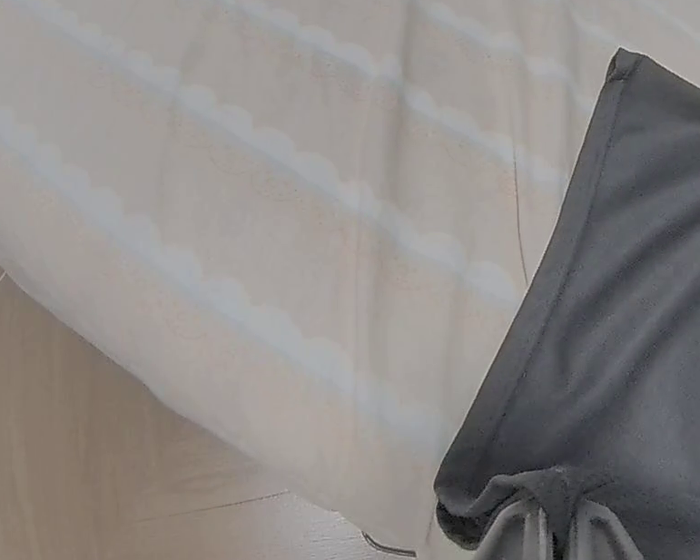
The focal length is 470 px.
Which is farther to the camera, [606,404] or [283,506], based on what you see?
[283,506]

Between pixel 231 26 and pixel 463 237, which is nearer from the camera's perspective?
pixel 463 237

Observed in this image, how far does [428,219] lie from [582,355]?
10.2 centimetres

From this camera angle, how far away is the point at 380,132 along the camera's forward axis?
0.255m

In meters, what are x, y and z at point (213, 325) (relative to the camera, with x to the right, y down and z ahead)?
(-0.064, 0.021, 0.232)

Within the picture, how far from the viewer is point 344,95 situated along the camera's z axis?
0.881ft

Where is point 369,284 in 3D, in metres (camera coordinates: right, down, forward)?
(0.009, 0.002, 0.227)

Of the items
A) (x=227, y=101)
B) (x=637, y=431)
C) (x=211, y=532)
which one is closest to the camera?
(x=637, y=431)

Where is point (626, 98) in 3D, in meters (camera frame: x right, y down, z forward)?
(0.166, -0.119, 0.251)

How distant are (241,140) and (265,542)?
19.95 inches

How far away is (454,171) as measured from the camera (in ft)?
0.815

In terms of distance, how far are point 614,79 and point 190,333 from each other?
28.7 cm

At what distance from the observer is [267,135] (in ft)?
0.853

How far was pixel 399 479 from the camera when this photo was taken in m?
0.201

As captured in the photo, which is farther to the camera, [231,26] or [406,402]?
[231,26]

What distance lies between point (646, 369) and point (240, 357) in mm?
189

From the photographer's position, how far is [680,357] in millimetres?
187

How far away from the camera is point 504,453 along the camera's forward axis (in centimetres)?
17.6

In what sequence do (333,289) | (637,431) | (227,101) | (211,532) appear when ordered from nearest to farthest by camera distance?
(637,431)
(333,289)
(227,101)
(211,532)

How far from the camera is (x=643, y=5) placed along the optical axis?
302 millimetres

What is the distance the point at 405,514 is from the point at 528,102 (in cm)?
23.8

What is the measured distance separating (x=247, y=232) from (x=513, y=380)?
0.144 m

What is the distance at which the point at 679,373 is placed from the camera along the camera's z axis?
183 millimetres
